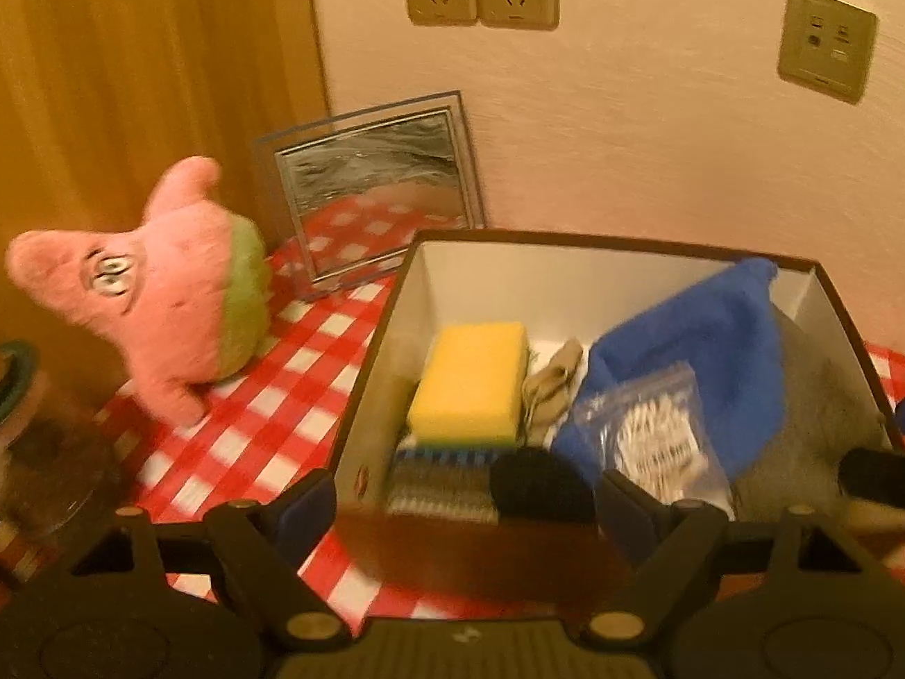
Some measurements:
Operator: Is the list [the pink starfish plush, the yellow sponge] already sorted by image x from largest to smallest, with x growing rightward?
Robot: No
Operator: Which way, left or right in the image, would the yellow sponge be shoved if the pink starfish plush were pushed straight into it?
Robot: Right
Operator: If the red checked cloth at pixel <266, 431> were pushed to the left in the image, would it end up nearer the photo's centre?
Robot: No
